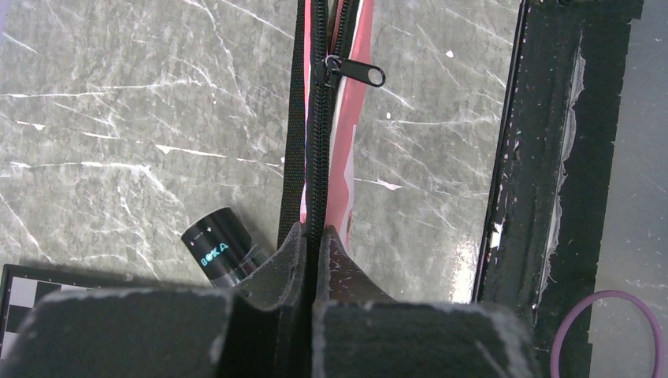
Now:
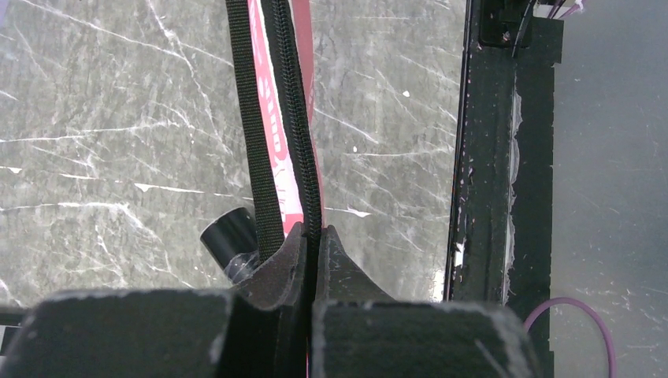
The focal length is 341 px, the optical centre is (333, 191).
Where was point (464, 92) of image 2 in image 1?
[517, 54]
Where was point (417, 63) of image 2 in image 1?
[464, 18]
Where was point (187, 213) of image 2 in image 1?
[209, 178]
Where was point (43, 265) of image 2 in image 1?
[70, 224]
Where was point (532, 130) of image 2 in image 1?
[595, 99]
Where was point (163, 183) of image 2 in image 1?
[184, 145]
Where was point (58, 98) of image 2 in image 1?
[77, 52]
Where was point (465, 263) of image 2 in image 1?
[503, 245]
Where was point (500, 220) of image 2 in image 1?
[546, 200]
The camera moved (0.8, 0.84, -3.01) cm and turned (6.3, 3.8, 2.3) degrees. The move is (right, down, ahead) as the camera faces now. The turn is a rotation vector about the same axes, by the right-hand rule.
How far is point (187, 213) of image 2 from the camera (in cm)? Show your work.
Same point in image 1: (209, 178)
Lens distortion: small
Without the rotation = (209, 178) rotated by (-6.3, -3.8, -2.3) degrees = (183, 221)
Shift in y = 221 - 213 = 8 px, too small to triangulate
Estimated depth ~ 46.0 cm
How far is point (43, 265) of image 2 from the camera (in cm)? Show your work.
Same point in image 1: (70, 224)
Lens distortion: small
Without the rotation = (70, 224) rotated by (-6.3, -3.8, -2.3) degrees = (29, 277)
Shift in x = 29 - 43 = -14 px
Pixels from centre = 29 - 333 = -304 px
Depth = (focal length * move right - pixels from centre * move ahead) / shift = (341 * 0.8 - (-304) * (-3.01)) / (-14) = (272.8 - 915.04) / (-14) = -642.24 / (-14) = 45.9 cm
